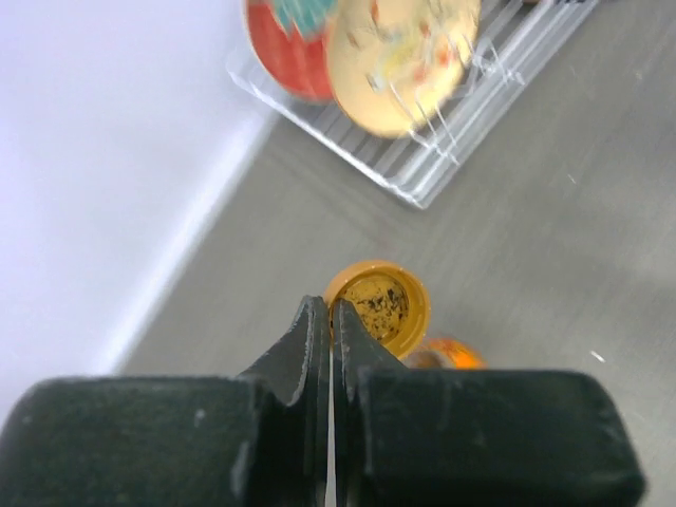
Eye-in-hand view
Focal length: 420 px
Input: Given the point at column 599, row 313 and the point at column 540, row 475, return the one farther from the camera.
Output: the point at column 599, row 313
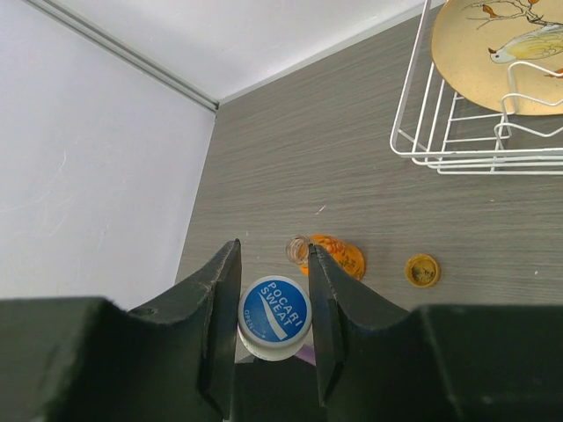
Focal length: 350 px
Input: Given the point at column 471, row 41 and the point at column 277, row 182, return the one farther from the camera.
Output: the point at column 277, row 182
